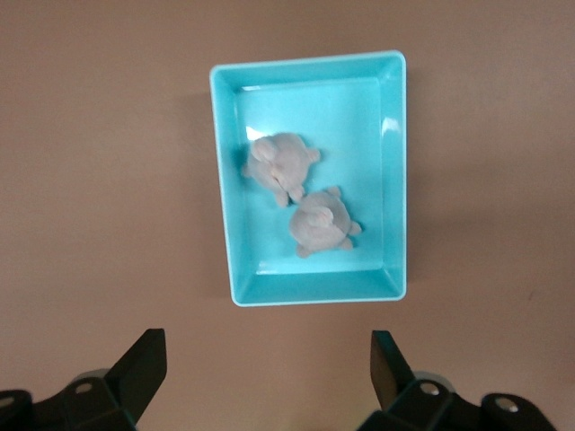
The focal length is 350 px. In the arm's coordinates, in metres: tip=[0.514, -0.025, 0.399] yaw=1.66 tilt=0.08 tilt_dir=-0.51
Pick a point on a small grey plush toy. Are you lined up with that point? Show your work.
Small grey plush toy: pixel (322, 224)
Going straight down, the gripper lands at: (294, 225)
Offset right in the picture ≈ 0.039 m
Offset up in the picture ≈ 0.006 m
Picture right, in the arm's axes = (cos(yaw), sin(yaw)) = (cos(1.66), sin(1.66)) = (-0.089, 0.996)
Picture up, in the arm's axes = (-sin(yaw), cos(yaw)) = (-0.996, -0.089)
Move = offset right × picture right + offset up × picture up = 0.039 × (-0.089, 0.996) + 0.006 × (-0.996, -0.089) = (-0.009, 0.038) m
New position = tip + move = (0.514, -0.025) + (-0.009, 0.038) = (0.505, 0.013) m
Length of the move = √((-0.009)² + 0.038²) = 0.039 m
Lined up (within 0.02 m)? 0.039 ≥ 0.02, so no
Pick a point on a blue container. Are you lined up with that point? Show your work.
Blue container: pixel (342, 102)
Going straight down, the gripper lands at: (294, 225)
Offset right in the picture ≈ 0.074 m
Offset up in the picture ≈ 0.179 m
Picture right, in the arm's axes = (cos(yaw), sin(yaw)) = (cos(1.66), sin(1.66)) = (-0.089, 0.996)
Picture up, in the arm's axes = (-sin(yaw), cos(yaw)) = (-0.996, -0.089)
Move = offset right × picture right + offset up × picture up = 0.074 × (-0.089, 0.996) + 0.179 × (-0.996, -0.089) = (-0.185, 0.058) m
New position = tip + move = (0.514, -0.025) + (-0.185, 0.058) = (0.329, 0.033) m
Length of the move = √((-0.185)² + 0.058²) = 0.194 m
Lined up (within 0.02 m)? 0.194 ≥ 0.02, so no
